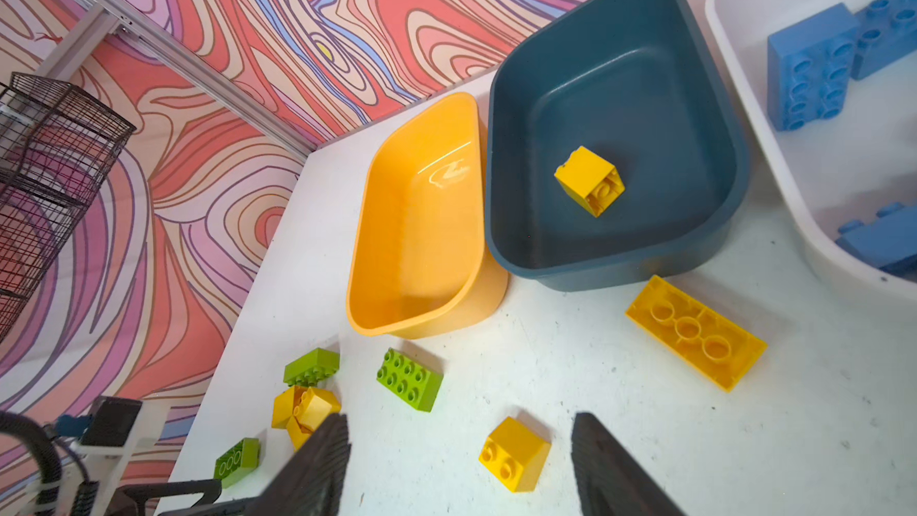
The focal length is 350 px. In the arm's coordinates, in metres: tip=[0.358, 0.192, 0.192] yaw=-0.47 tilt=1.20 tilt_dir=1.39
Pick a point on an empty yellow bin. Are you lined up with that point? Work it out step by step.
Empty yellow bin: at (418, 225)
Going straight down, the gripper lands at: (624, 470)
Error right in the picture ≈ -0.173 m
Error up in the picture ≈ 0.248 m
Picture right, in the arm's axes = (cos(yaw), sin(yaw)) = (cos(-0.47), sin(-0.47)) = (0.892, -0.453)
Picture up, in the arm's axes = (-sin(yaw), cos(yaw)) = (0.453, 0.892)
Move = error right · picture right + error up · picture up = -0.173 · (0.892, -0.453) + 0.248 · (0.453, 0.892) = (-0.042, 0.300) m
New position = tip + move = (0.358, 0.192) + (-0.042, 0.300) = (0.316, 0.492) m
Distance to move = √((-0.042)² + 0.300²) = 0.303 m
Lined up (within 0.02 m)? 0.303 ≥ 0.02, so no
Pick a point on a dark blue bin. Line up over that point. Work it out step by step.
Dark blue bin: at (622, 65)
Going straight down, the gripper lands at: (624, 470)
Error right in the picture ≈ 0.092 m
Error up in the picture ≈ 0.308 m
Picture right, in the arm's axes = (cos(yaw), sin(yaw)) = (cos(-0.47), sin(-0.47)) = (0.892, -0.453)
Picture up, in the arm's axes = (-sin(yaw), cos(yaw)) = (0.453, 0.892)
Move = error right · picture right + error up · picture up = 0.092 · (0.892, -0.453) + 0.308 · (0.453, 0.892) = (0.222, 0.233) m
New position = tip + move = (0.358, 0.192) + (0.222, 0.233) = (0.580, 0.425) m
Distance to move = √(0.222² + 0.233²) = 0.322 m
Lined up before the move (within 0.02 m)? 0.322 ≥ 0.02, so no
